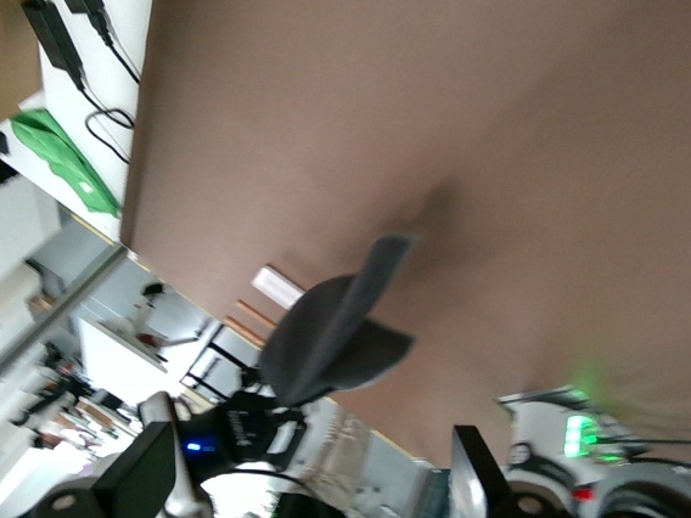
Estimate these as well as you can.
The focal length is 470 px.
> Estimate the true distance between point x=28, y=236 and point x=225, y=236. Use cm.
275.3 centimetres
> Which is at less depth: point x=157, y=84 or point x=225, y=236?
point x=157, y=84
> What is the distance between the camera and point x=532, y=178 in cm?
58.8 centimetres
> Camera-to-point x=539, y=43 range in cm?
47.2 centimetres
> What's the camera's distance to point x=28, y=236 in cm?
309.7 centimetres
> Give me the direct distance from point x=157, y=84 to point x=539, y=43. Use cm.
60.2 centimetres
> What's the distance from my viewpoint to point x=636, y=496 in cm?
14.2 centimetres
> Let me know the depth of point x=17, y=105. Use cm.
93.2 centimetres
